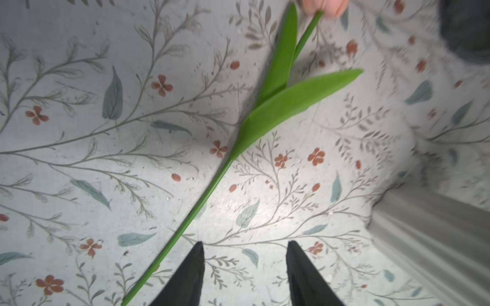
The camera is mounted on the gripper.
1. Say whether the arm needs to shift left or right to align with the green stem at 218,176.
Left.
2. distance left right from fingers to the tall peach-pink rose at 334,12 (cm)?
7.2 cm to the right.
3. Find the distance between the tall peach-pink rose at 334,12 and the camera. Answer in cm.
13.4 cm.
